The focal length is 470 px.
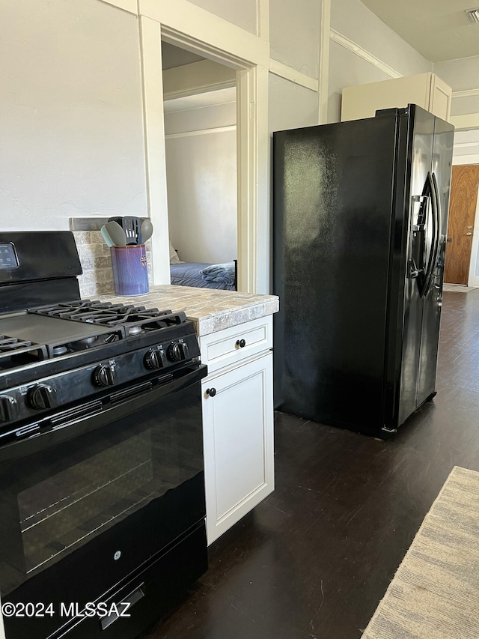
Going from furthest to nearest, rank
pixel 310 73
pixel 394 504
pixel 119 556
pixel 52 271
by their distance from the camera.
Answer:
1. pixel 310 73
2. pixel 394 504
3. pixel 52 271
4. pixel 119 556

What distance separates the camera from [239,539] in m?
1.88

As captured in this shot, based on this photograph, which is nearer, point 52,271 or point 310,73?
point 52,271

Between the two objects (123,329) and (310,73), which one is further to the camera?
(310,73)

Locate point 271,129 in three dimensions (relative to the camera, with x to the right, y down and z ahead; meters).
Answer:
(0.19, -1.15, 2.84)

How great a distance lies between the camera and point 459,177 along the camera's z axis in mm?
7746

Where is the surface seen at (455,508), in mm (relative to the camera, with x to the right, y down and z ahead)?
(943, 824, 2041)

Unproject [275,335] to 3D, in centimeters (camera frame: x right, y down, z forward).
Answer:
(23, 11, 301)

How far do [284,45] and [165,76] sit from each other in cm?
96

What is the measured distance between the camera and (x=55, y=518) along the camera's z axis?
1112 millimetres

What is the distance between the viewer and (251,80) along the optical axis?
264 cm

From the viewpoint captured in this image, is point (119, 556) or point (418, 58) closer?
point (119, 556)

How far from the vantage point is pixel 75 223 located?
1.83 m

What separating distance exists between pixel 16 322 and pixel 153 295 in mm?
597

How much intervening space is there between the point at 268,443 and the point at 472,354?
10.0 feet

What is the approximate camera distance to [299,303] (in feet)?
9.50

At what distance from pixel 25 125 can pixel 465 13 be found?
12.6 feet

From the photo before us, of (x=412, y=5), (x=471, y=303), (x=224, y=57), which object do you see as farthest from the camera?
(x=471, y=303)

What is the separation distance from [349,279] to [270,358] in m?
0.97

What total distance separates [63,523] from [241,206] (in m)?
2.10

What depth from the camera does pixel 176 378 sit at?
55.5 inches

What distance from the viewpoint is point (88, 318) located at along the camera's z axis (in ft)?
4.83

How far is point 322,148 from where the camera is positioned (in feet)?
8.66
